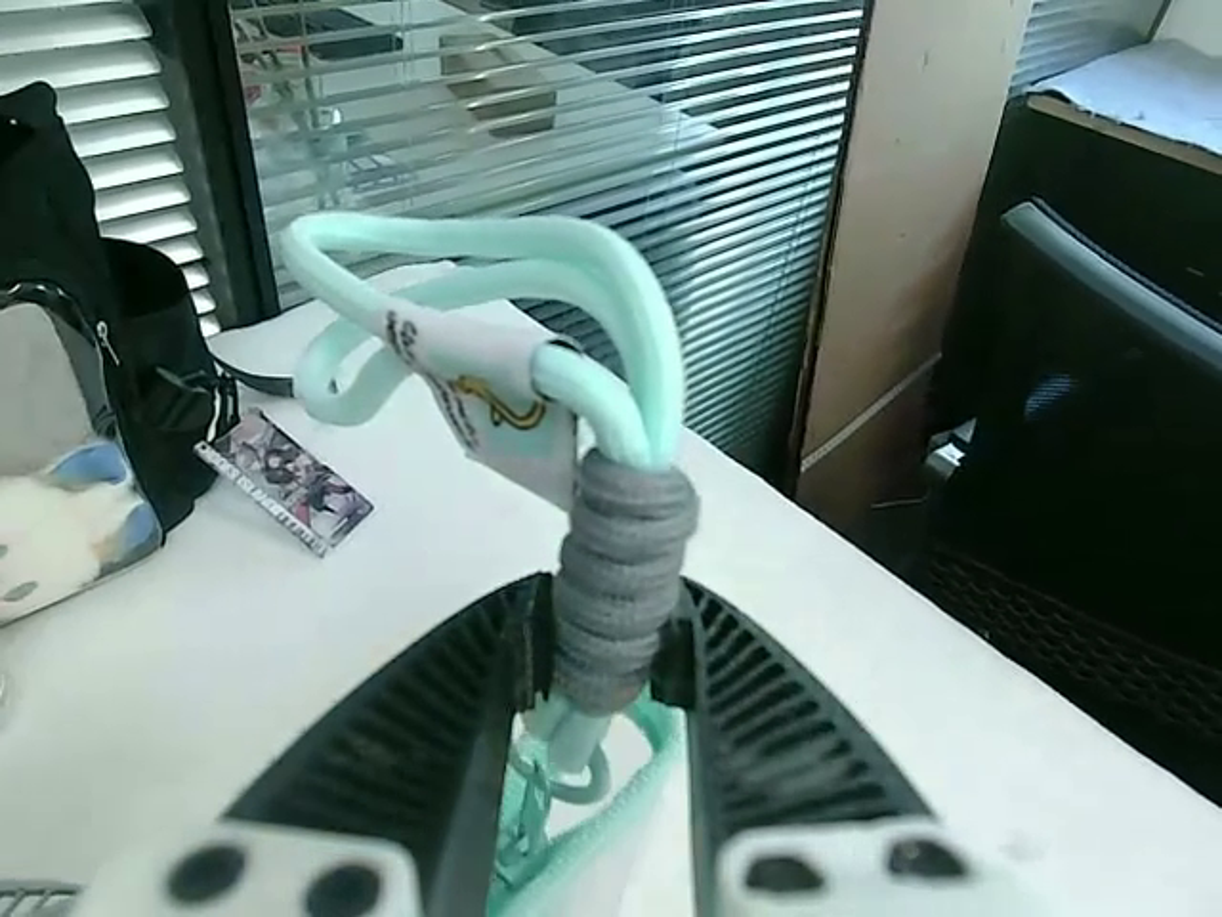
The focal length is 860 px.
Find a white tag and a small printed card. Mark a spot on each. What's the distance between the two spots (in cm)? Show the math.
White tag: pixel (472, 362), depth: about 12.5 cm
Small printed card: pixel (273, 469), depth: about 53.1 cm
Offset across the image: about 19.6 cm
Depth offset = 53.1 - 12.5 = 40.6 cm
Total distance = sqrt(offset across the image^2 + depth offset^2) = sqrt(19.6^2 + 40.6^2) = 45.1 cm
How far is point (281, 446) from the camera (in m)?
0.545
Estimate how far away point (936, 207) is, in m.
1.285
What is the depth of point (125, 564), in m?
0.478
